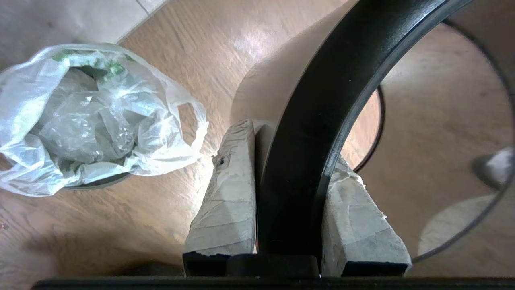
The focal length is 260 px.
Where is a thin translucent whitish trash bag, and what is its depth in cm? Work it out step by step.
Pixel: (90, 102)
Edge pixels: (83, 44), (108, 177)
Apparent size = sqrt((108 - 83)**2 + (177 - 44)**2) = 135 px
True size ~ 19.2 cm
Depth = focal length * true size / apparent size = 260 * 19.2 / 135 = 37.0 cm
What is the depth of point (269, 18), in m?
0.843
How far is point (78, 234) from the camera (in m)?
0.673
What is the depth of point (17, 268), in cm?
61.8
